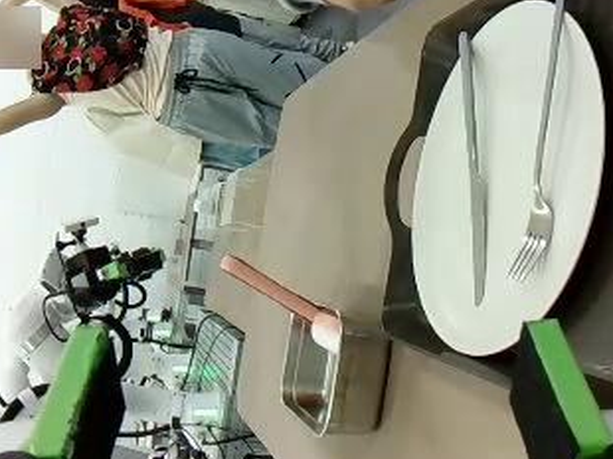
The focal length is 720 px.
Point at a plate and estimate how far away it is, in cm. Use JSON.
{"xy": [513, 46], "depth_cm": 52.2}
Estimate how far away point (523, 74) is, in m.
0.50
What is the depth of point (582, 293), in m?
0.41
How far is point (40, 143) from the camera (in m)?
4.01
